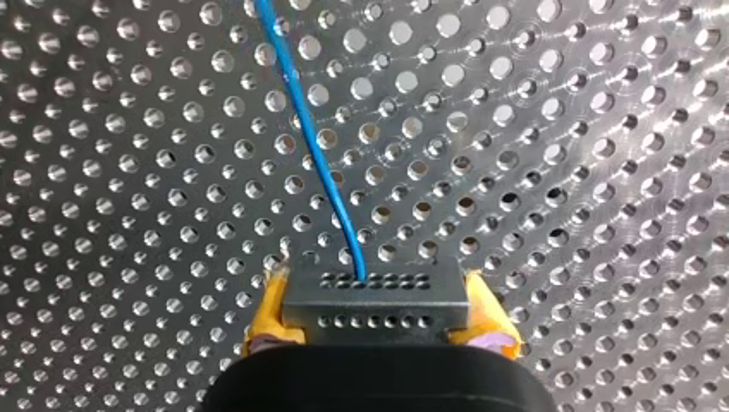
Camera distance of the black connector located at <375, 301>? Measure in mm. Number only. 113
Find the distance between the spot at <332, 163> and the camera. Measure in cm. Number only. 24.3
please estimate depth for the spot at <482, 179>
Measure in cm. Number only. 23.9
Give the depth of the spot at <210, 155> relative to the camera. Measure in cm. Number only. 25.1
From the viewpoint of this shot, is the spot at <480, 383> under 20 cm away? yep
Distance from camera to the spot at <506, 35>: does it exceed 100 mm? yep
